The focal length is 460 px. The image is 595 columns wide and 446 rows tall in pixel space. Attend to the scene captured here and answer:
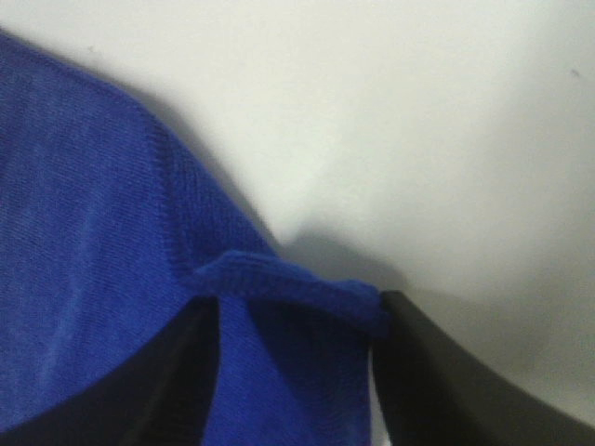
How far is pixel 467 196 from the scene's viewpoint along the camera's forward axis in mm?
118

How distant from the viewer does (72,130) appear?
0.480 ft

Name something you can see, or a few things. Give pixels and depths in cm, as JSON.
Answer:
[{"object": "hem", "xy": [289, 289], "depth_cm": 11.3}]

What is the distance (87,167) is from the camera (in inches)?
5.73

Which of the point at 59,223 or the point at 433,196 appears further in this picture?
the point at 59,223

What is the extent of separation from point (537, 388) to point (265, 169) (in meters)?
0.092

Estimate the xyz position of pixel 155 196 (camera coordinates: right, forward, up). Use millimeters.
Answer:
(-42, 137, 3)

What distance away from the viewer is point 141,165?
0.138 metres

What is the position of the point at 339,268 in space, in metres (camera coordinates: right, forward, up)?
(0.012, 0.132, -0.017)

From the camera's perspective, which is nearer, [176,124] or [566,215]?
[566,215]

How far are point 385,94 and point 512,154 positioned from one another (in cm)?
3.5

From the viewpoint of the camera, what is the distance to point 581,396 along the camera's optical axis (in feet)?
0.374

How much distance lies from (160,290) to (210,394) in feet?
0.136

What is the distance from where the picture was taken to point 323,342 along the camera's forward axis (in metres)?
0.124

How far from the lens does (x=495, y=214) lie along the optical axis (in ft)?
0.380

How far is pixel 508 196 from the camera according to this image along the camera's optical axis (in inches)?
4.51

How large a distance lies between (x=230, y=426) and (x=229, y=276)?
50 mm
